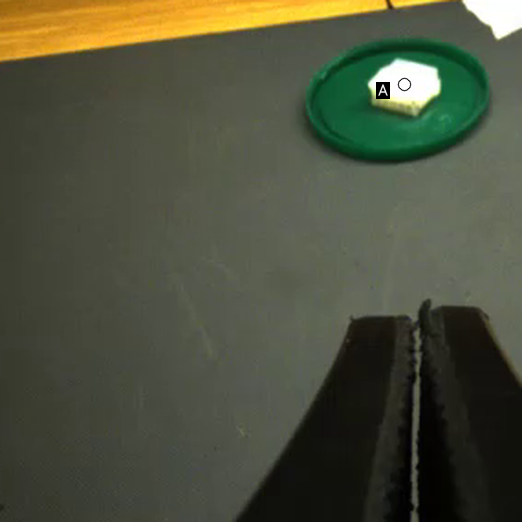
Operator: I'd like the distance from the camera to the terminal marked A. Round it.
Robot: 42 cm
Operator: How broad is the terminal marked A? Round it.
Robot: 3 cm
